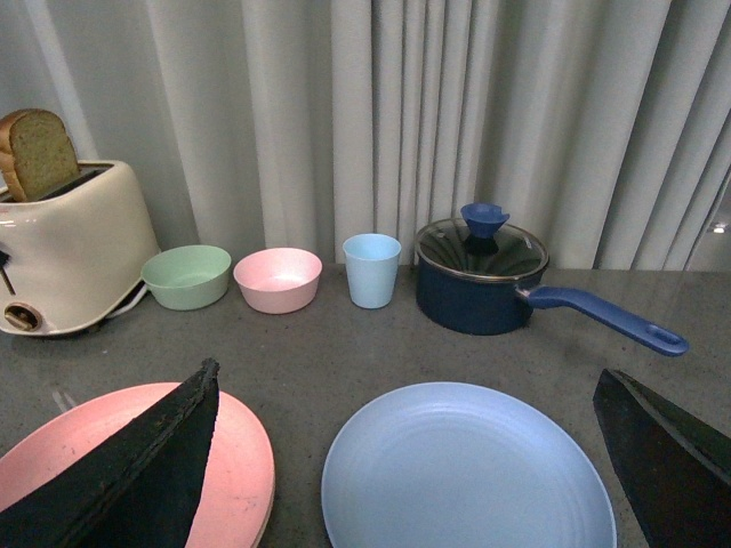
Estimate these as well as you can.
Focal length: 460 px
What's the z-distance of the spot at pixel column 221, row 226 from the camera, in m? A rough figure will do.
~0.71 m

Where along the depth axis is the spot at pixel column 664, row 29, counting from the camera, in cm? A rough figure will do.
~57 cm

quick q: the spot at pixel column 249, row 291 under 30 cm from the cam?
no

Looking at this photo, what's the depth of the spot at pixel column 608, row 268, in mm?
~728 mm

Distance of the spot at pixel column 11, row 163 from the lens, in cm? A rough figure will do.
~50 cm

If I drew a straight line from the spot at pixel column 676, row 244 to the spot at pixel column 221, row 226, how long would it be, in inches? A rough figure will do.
~29 in

